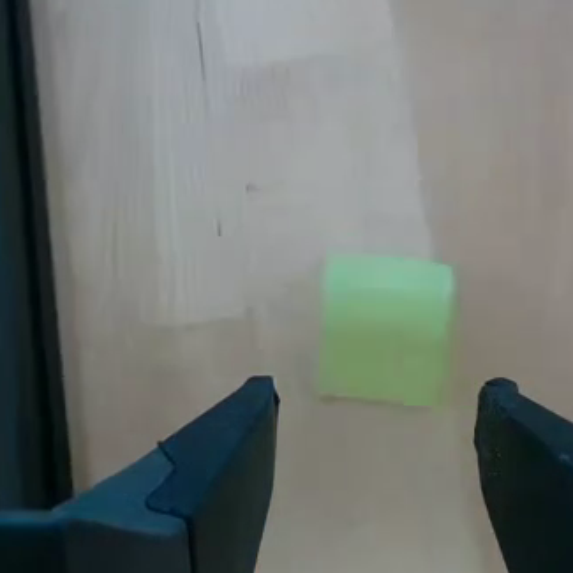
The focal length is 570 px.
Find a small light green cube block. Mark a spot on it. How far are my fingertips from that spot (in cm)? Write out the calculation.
Where the fingertips would meet: pixel (377, 404), depth ≈ 11.0 cm
Small light green cube block: pixel (385, 328), depth ≈ 14.4 cm
Forward = object depth − fingertip depth = 14.4 − 11.0 = 3.4 cm
Right of the fingertips ≈ 0.5 cm
Down from the fingertips ≈ -1.3 cm
Distance = √(forward² + right² + down²) = √(3.4² + 0.5² + (-1.3)²) = 3.7 cm
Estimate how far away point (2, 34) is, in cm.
15.5
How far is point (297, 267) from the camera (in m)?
0.150
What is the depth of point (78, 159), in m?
0.160
